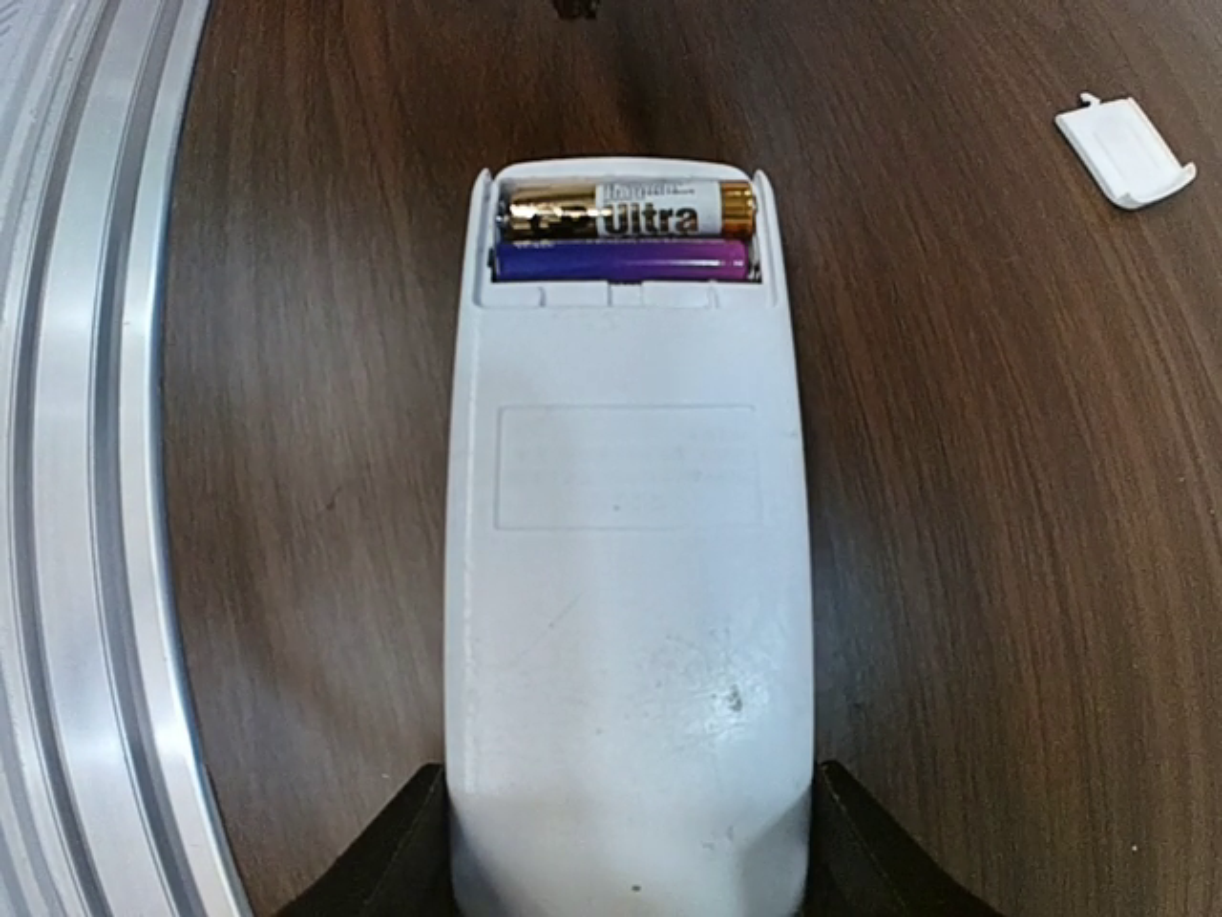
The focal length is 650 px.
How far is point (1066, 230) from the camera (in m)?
0.13
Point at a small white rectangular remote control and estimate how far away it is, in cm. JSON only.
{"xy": [631, 640], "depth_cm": 8.5}
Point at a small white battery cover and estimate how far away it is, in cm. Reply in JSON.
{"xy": [1121, 148], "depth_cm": 13.8}
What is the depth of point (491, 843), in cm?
7.8
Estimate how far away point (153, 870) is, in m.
0.09
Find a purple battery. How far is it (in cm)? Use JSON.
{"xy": [652, 258], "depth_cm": 10.1}
